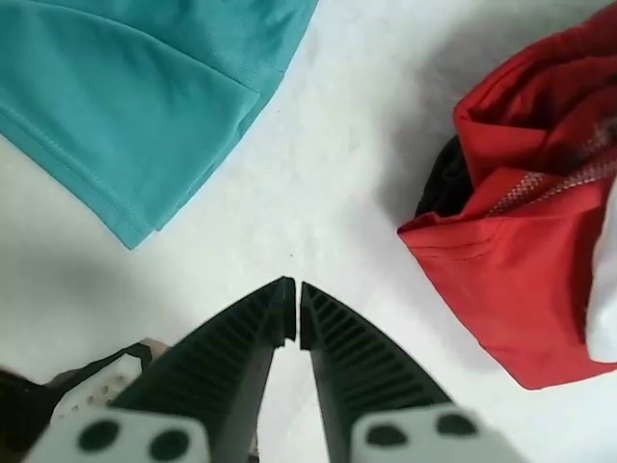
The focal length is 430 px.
Operator: Please tell me the depth of the point at [429, 58] as seen from the camera. I need it in cm.
Robot: 21.5
Operator: Is the camera more than 20 cm away from the point at [577, 398]? Write 1 for yes and 0 for no.
Robot: 1
Operator: I'd like the distance from the camera to the point at [523, 188]. I need it in cm.
Robot: 18.1
